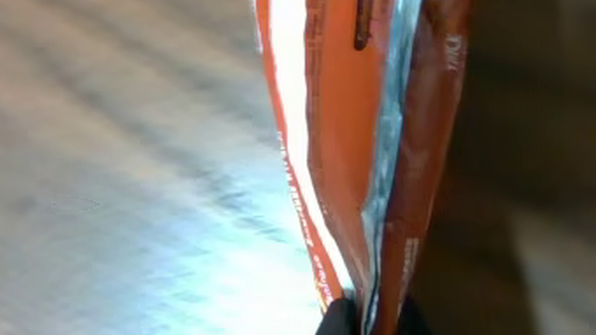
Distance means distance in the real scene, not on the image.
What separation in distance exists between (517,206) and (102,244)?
0.097 metres

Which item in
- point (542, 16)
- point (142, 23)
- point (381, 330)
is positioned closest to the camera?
point (381, 330)

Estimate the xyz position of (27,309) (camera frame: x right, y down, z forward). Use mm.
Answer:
(-69, 36, 156)

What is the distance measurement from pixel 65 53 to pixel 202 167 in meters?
0.042

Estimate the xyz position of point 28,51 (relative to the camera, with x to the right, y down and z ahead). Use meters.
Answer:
(-0.063, -0.028, 0.140)

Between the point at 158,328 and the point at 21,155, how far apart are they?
54 mm

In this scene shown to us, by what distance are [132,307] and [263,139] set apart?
55 millimetres

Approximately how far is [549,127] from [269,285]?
7.0 centimetres

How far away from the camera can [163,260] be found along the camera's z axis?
0.458 ft

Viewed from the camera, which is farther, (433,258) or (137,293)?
(137,293)

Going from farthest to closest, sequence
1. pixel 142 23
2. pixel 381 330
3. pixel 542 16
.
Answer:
1. pixel 142 23
2. pixel 542 16
3. pixel 381 330

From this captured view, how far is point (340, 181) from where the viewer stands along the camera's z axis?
8.6 cm

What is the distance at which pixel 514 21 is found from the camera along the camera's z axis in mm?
104

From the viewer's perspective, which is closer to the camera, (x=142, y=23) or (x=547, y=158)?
(x=547, y=158)

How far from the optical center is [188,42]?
0.126 metres

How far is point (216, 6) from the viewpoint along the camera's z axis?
4.82 inches

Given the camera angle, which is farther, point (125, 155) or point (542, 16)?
point (125, 155)

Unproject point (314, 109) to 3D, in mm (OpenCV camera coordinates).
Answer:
(3, -9, 85)

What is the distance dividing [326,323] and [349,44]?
0.041 m

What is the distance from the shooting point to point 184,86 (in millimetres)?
129

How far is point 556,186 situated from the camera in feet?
0.351

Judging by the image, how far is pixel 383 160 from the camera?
3.35 inches

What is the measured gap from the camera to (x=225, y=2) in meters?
0.122
